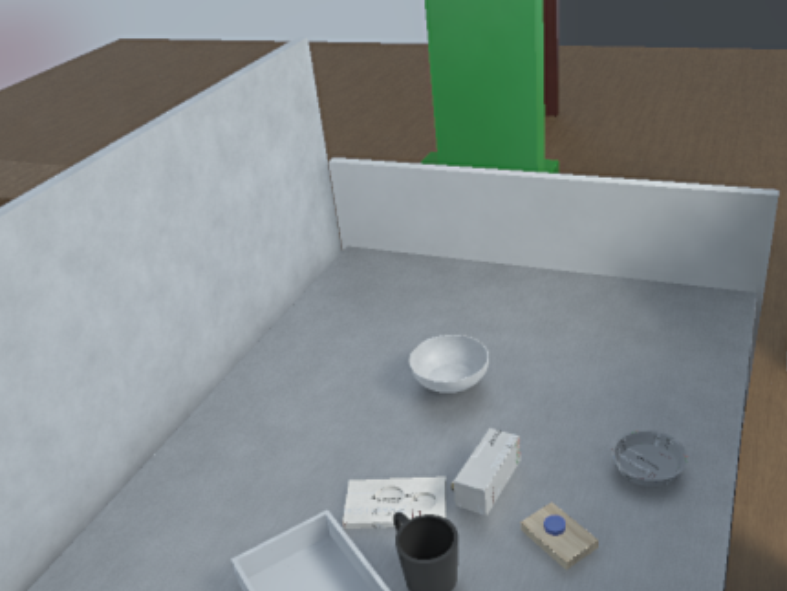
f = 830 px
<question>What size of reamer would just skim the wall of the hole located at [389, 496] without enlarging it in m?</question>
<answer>0.038</answer>
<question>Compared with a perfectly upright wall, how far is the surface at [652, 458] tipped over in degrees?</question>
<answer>90</answer>
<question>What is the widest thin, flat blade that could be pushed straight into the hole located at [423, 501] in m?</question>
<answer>0.034</answer>
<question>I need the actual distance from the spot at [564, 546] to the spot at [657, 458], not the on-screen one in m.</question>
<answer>0.206</answer>
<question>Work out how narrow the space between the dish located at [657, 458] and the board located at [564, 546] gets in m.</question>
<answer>0.101</answer>
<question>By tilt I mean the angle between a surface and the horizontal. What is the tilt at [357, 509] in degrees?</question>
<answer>0</answer>
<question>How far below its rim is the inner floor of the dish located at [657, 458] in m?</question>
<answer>0.016</answer>
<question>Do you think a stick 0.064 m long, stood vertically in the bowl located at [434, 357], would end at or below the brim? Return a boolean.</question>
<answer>false</answer>
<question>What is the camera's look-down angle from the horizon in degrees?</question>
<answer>31</answer>
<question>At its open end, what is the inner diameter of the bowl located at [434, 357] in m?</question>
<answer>0.118</answer>
